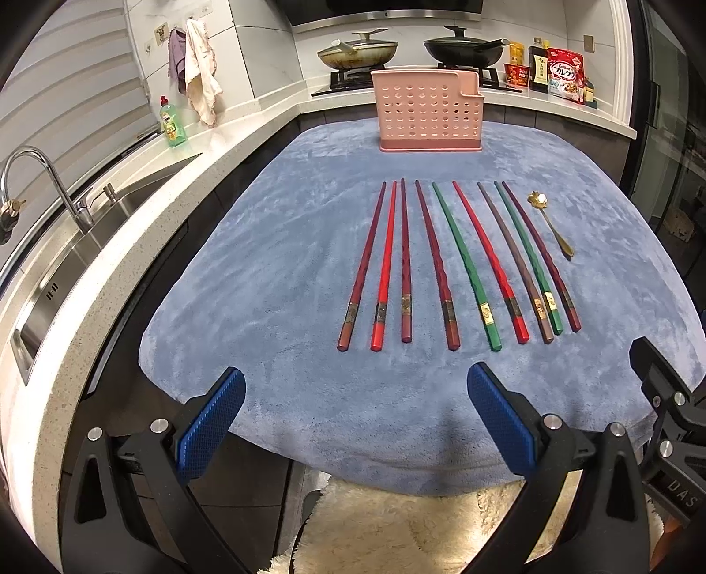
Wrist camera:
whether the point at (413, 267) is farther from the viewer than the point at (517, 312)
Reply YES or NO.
YES
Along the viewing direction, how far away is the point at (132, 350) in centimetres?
about 24.5 centimetres
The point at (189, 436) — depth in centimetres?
about 6.2 centimetres
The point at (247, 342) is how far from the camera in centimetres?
about 21.1 centimetres
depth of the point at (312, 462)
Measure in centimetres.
about 15.3 centimetres
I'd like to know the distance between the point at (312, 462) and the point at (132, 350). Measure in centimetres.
about 26.5 centimetres
